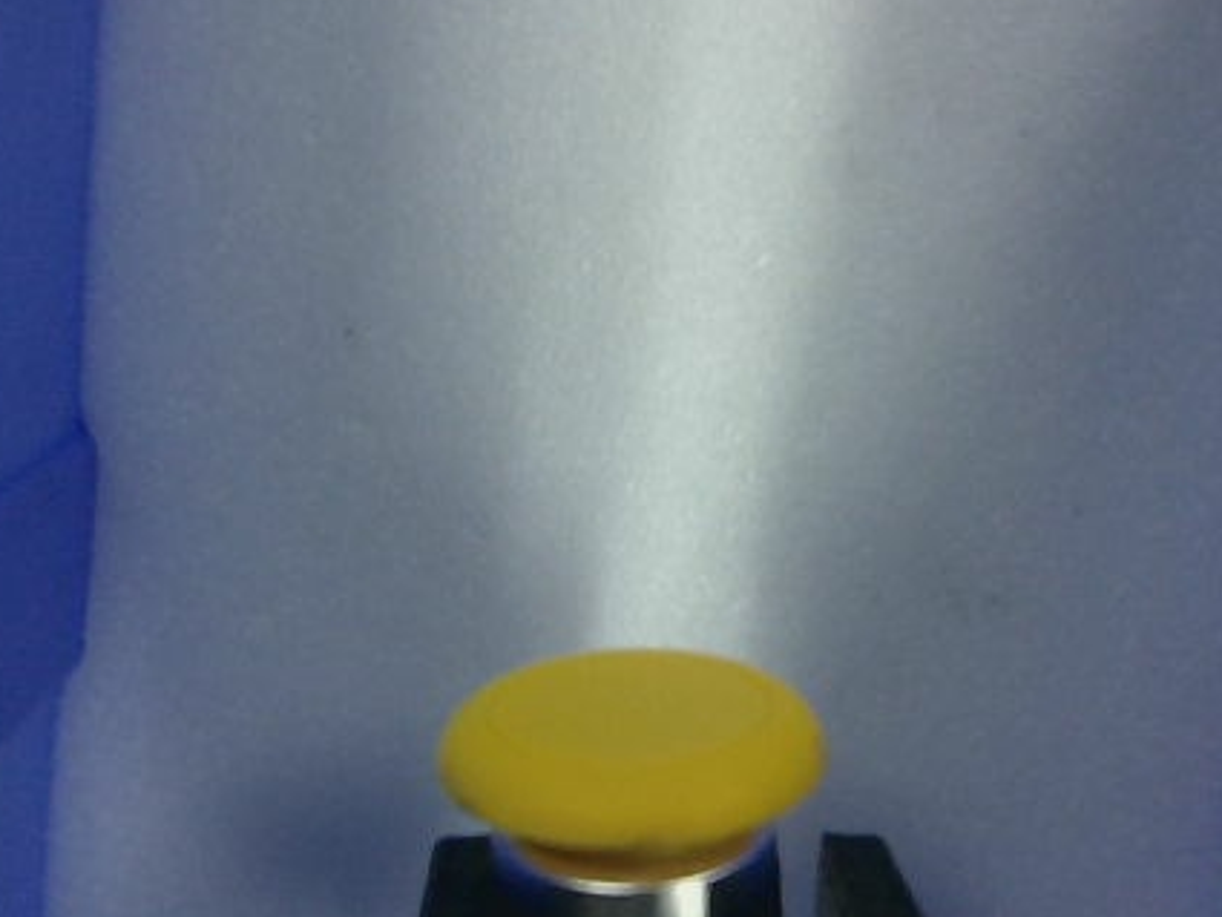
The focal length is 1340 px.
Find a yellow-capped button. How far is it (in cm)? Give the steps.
Location: (628, 760)
Edge pixels: (444, 778), (819, 742)
Size in the image = sqrt((819 - 444)^2 + (778 - 742)^2) = 377 px
True size: about 4.1 cm
Distance from the camera = focal length * true size / size in the image = 1340 * 4.1 / 377 = 14.6 cm
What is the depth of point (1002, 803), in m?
0.194
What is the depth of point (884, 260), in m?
0.178
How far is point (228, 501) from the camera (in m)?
0.182
